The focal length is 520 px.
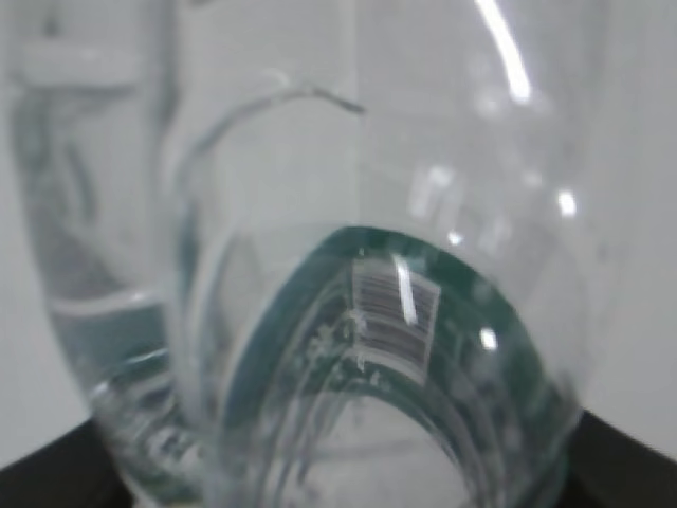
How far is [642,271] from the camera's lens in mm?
243

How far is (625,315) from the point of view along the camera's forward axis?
245 mm

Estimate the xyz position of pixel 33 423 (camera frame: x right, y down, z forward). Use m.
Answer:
(-0.178, 0.109, 0.302)

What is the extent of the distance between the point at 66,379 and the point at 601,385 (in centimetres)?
30.6

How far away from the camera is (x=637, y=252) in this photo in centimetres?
24.6

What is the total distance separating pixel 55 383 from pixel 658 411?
32.6cm

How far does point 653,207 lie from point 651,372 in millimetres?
75

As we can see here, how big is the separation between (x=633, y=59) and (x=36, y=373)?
1.196 ft

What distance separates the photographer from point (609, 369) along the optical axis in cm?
24.5

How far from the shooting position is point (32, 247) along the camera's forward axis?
0.29 m

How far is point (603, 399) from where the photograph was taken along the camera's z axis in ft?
0.80

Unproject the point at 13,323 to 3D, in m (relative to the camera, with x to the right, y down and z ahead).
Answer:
(-0.176, 0.047, 0.281)

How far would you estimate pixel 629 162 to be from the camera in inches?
10.14

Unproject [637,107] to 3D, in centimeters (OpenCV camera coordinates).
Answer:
(14.6, -6.3, 25.9)

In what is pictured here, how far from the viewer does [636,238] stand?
248mm

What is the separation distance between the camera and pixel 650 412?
23.1cm
